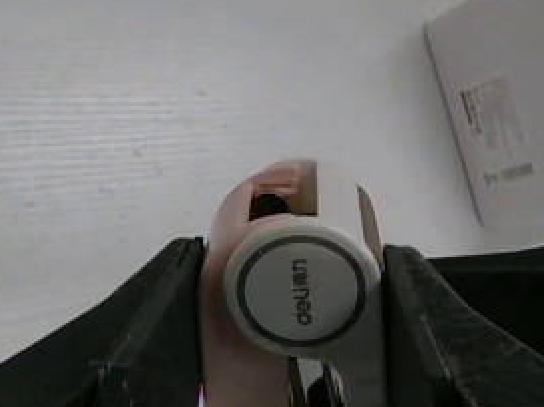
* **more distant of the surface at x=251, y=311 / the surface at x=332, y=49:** the surface at x=332, y=49
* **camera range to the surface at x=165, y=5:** 16.2 inches
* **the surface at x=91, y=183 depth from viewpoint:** 14.8 inches
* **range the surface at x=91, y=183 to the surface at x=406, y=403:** 11.4 inches
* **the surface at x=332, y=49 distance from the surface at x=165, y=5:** 4.1 inches
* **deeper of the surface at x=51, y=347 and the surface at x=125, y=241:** the surface at x=125, y=241
